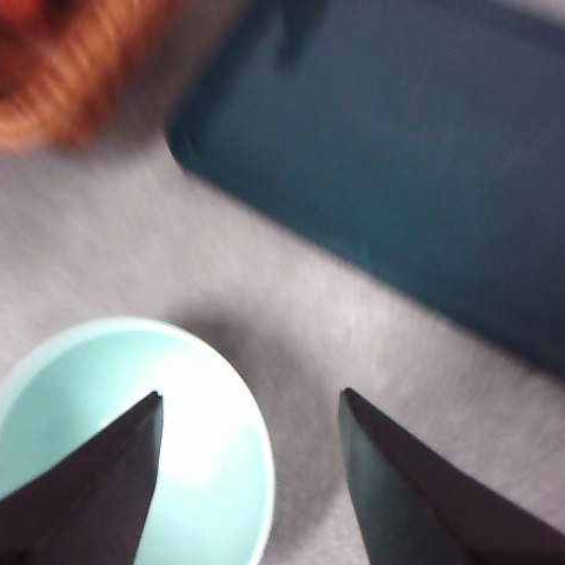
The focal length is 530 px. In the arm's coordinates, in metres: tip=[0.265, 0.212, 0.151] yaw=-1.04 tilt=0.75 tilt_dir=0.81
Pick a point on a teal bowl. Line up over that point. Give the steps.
Teal bowl: pixel (211, 509)
Spot straight below the gripper: (316, 439)
Gap right in the picture ~ -0.048 m
Gap up in the picture ~ -0.030 m
Picture right, in the arm's axes = (cos(yaw), sin(yaw)) = (cos(-1.04), sin(-1.04)) = (0.506, -0.862)
Picture up, in the arm's axes = (-sin(yaw), cos(yaw)) = (0.862, 0.506)
Move = gap right * picture right + gap up * picture up = -0.048 * (0.506, -0.862) + (-0.030) * (0.862, 0.506) = (-0.050, 0.026) m
Goal = tip + move = (0.265, 0.212) + (-0.050, 0.026) = (0.215, 0.238) m
Length of the move = sqrt((-0.050)**2 + 0.026**2) = 0.056 m
Lined up before moving (within 0.02 m)? 0.056 >= 0.02, so no
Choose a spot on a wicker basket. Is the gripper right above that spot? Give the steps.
Wicker basket: pixel (15, 94)
Spot straight below the gripper: (316, 439)
Gap right in the picture ~ -0.168 m
Gap up in the picture ~ 0.194 m
Picture right, in the arm's axes = (cos(yaw), sin(yaw)) = (cos(-1.04), sin(-1.04)) = (0.506, -0.862)
Picture up, in the arm's axes = (-sin(yaw), cos(yaw)) = (0.862, 0.506)
Move = gap right * picture right + gap up * picture up = -0.168 * (0.506, -0.862) + 0.194 * (0.862, 0.506) = (0.082, 0.243) m
Goal = tip + move = (0.265, 0.212) + (0.082, 0.243) = (0.347, 0.455) m
Length of the move = sqrt(0.082**2 + 0.243**2) = 0.256 m
Lined up (within 0.02 m)? 0.256 >= 0.02, so no
